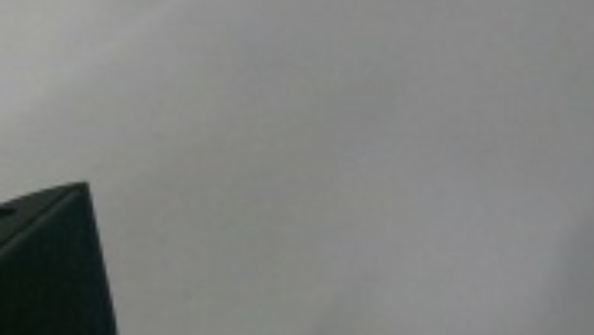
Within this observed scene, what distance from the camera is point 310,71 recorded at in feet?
0.58

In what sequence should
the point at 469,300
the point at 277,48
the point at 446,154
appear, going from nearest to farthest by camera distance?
the point at 469,300, the point at 446,154, the point at 277,48

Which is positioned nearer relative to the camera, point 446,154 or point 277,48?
point 446,154

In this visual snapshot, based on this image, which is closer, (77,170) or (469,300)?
(469,300)

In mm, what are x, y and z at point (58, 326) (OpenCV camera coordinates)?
(-25, 17, 80)

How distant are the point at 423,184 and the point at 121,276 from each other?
6.5 cm

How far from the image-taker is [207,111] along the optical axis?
0.17 meters

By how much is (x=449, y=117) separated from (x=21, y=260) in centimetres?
11.0

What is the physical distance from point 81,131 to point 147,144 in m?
0.02

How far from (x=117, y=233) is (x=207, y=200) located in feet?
0.06

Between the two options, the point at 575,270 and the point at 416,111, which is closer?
the point at 575,270

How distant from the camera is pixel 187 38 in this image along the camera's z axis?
0.621 feet

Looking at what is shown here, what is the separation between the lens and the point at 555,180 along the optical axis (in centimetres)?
15.1

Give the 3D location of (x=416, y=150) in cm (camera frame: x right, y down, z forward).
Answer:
(2.7, -0.4, 16.0)

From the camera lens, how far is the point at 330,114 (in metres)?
0.17

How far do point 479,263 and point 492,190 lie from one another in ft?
0.06

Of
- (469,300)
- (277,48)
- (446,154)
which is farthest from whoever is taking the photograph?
(277,48)

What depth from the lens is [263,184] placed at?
0.16 m

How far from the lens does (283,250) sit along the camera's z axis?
0.15m

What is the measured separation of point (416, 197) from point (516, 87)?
0.130 ft

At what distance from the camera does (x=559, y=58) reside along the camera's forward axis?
17.2 cm

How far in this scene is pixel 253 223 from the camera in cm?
15.4

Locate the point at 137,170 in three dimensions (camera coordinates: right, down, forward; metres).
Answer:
(-0.034, 0.001, 0.166)
